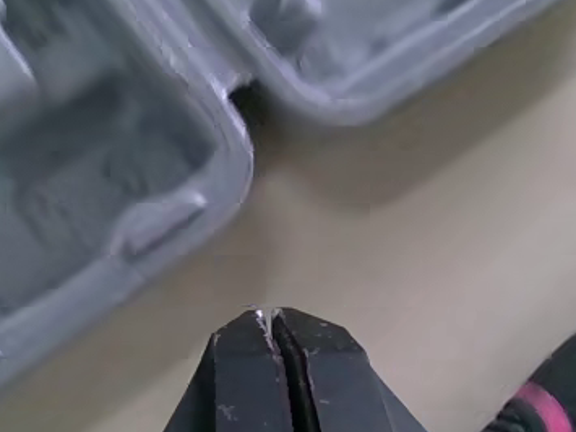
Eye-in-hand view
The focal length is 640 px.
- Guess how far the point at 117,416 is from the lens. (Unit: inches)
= 4.2
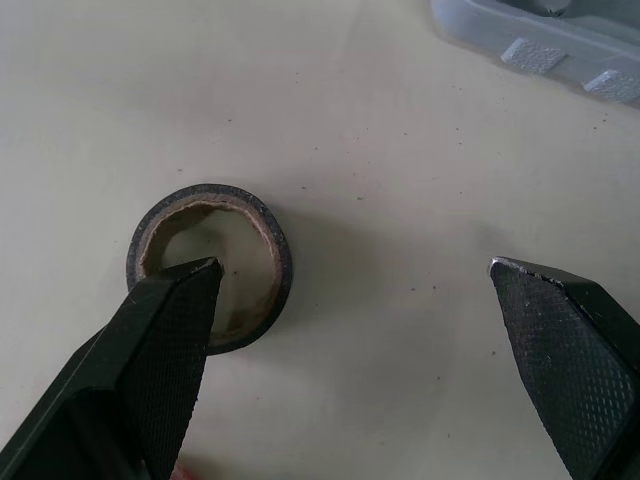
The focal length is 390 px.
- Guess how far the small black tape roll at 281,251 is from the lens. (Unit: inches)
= 4.1
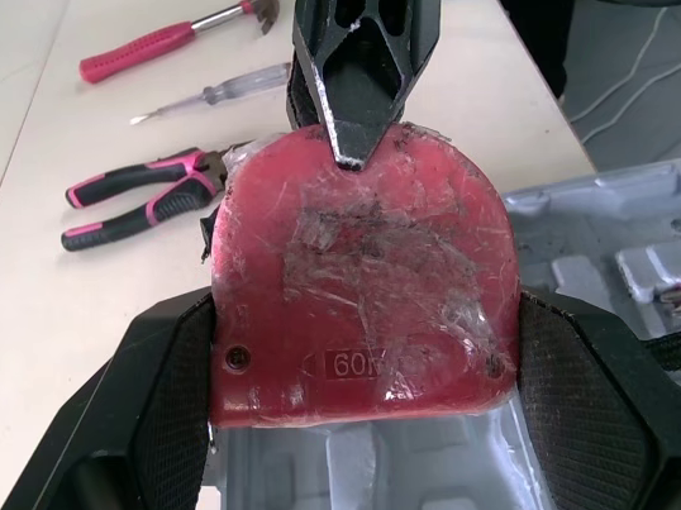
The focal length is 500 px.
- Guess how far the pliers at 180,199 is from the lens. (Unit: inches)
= 11.7
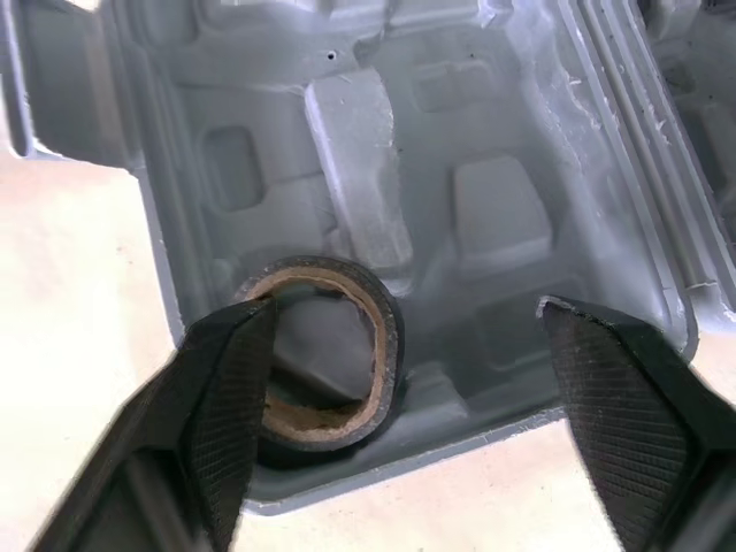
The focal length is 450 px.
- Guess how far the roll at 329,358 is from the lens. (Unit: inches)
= 4.1
